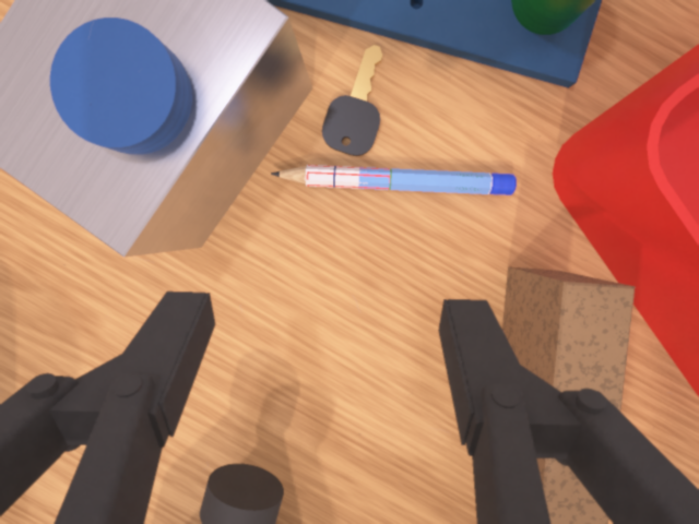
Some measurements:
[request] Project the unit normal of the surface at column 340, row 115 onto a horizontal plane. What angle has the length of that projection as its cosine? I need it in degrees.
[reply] Around 90°
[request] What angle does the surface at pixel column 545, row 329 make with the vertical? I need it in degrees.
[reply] Around 0°
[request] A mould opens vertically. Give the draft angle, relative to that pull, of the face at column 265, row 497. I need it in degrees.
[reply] Around 0°
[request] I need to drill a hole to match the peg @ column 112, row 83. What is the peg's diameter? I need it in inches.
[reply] Around 1.3 inches
